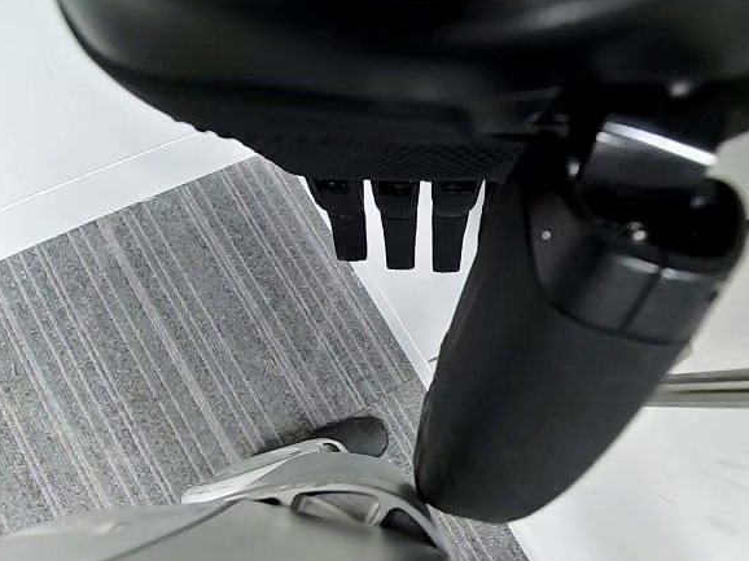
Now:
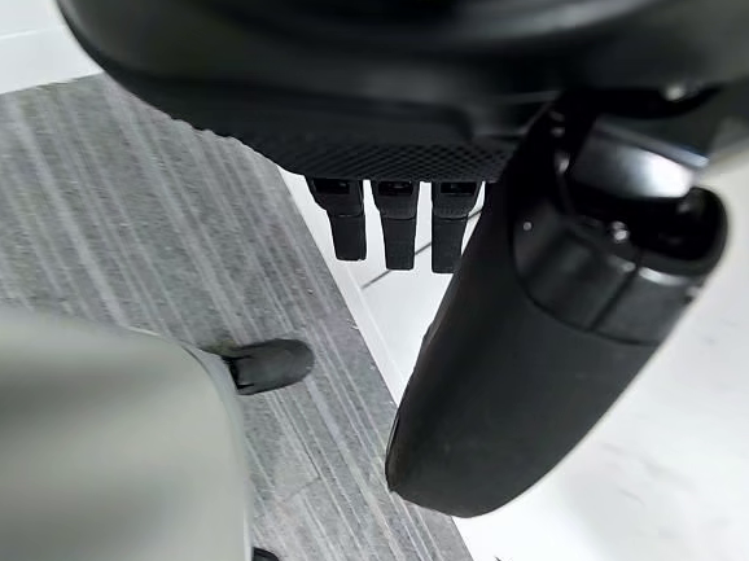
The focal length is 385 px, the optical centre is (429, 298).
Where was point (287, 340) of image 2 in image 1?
[360, 417]
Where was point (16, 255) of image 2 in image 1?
[116, 363]
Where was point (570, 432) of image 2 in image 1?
on the gripper
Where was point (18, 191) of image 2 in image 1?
[116, 303]
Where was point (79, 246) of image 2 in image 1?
[170, 348]
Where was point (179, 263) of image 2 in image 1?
[256, 352]
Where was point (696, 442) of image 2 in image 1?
out of view
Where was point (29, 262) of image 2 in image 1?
[128, 368]
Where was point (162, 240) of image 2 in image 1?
[240, 331]
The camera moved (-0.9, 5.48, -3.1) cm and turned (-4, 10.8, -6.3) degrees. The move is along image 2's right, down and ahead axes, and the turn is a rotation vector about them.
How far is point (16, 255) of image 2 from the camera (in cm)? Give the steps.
In image 1: (116, 363)
Lens distortion: too large to triangulate
Depth by eye ≈ 46.1 cm
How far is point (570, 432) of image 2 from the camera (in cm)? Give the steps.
In image 1: it moves with the camera, so can't triangulate
Depth by eye ≈ 5.5 cm
